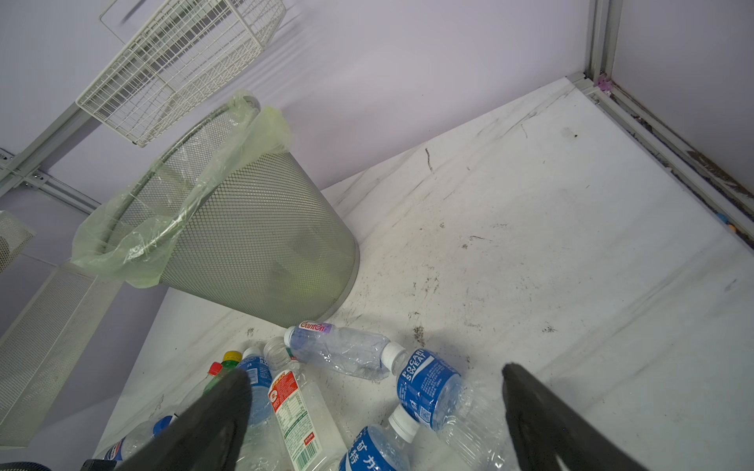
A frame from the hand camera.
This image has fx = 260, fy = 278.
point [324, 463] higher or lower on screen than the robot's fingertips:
Lower.
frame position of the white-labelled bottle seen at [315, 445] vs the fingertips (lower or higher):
Lower.
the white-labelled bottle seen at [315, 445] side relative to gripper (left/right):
Left.
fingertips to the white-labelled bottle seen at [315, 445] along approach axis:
0.098 m.
